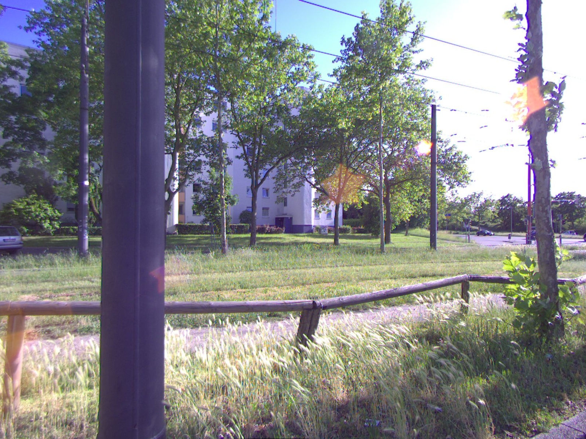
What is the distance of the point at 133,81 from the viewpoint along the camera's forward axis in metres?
1.80

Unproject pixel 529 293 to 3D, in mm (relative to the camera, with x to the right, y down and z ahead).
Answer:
(2853, 867, 4493)

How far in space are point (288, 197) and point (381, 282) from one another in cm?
4483

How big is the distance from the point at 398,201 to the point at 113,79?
42309 millimetres

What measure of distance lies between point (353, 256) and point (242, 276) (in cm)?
708

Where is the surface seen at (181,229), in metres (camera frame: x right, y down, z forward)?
(-12.56, 1.15, 39.99)

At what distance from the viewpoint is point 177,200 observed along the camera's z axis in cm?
4549

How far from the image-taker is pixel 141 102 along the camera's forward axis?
1828 millimetres

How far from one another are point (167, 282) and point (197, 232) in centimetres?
3027

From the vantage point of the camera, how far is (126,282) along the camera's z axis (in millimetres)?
7453

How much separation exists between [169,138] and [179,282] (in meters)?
19.6

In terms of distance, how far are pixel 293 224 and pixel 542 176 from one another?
1887 inches

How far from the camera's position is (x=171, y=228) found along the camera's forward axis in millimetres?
40171

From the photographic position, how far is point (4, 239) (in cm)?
1709

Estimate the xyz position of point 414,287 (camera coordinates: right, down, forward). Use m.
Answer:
(2.63, 1.42, 7.94)

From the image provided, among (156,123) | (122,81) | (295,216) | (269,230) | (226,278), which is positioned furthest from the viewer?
(295,216)

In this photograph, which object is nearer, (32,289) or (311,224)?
(32,289)

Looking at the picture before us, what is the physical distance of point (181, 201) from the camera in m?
46.0

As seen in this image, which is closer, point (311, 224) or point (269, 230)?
point (269, 230)

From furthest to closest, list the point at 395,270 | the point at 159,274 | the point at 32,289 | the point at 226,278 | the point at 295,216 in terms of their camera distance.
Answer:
the point at 295,216
the point at 395,270
the point at 159,274
the point at 226,278
the point at 32,289

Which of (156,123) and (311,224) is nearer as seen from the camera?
(156,123)

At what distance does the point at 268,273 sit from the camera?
9.46 metres

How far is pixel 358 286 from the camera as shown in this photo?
810cm
